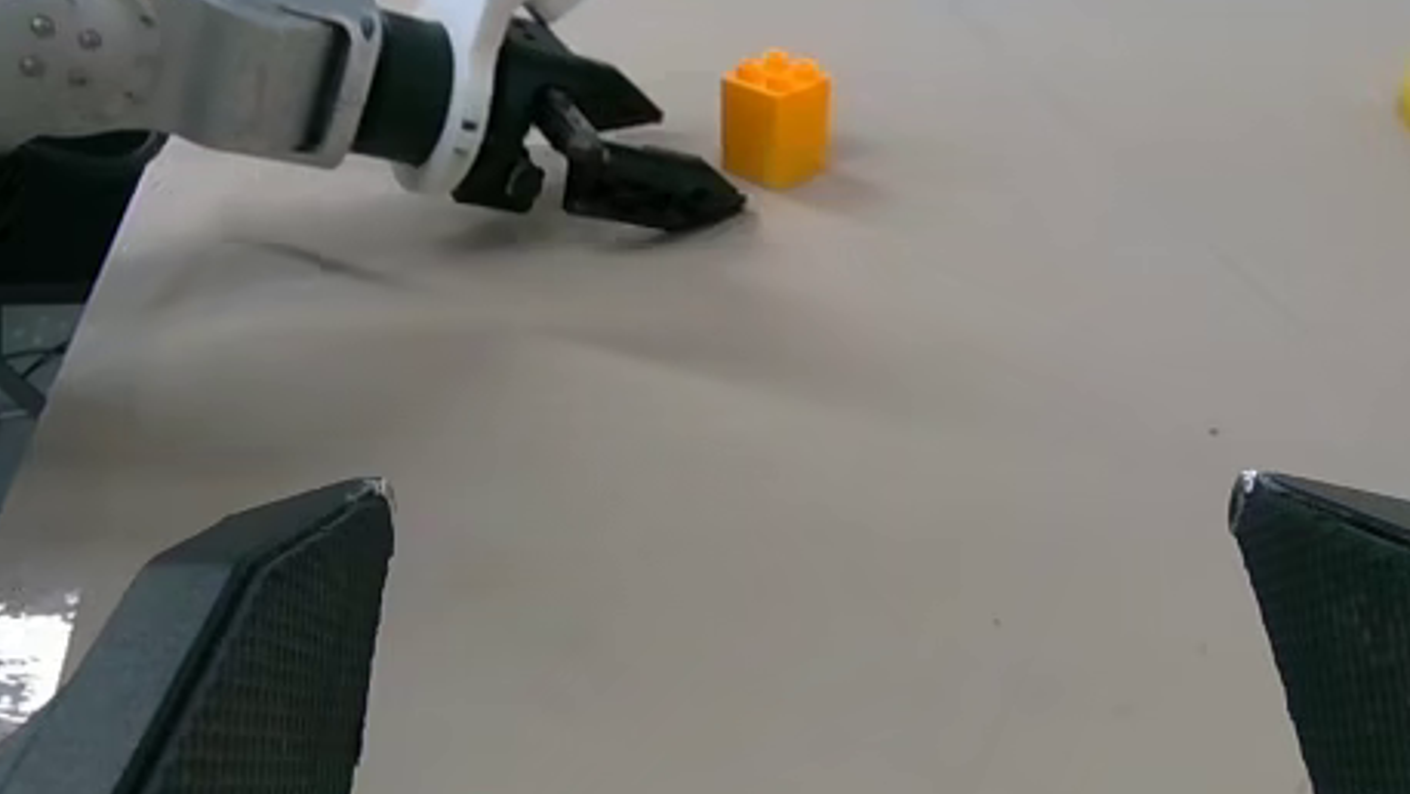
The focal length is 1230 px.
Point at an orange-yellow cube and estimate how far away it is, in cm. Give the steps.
Pixel: (771, 96)
Endpoints: (777, 53), (777, 186)
Size in pixels = 186 − 53 = 133 px
True size ≈ 5.1 cm
Distance = focal length × true size / size in pixels = 1230 × 5.1 / 133 = 47.2 cm
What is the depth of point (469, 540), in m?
0.301
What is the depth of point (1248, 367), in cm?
36.8
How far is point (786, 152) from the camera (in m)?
0.467
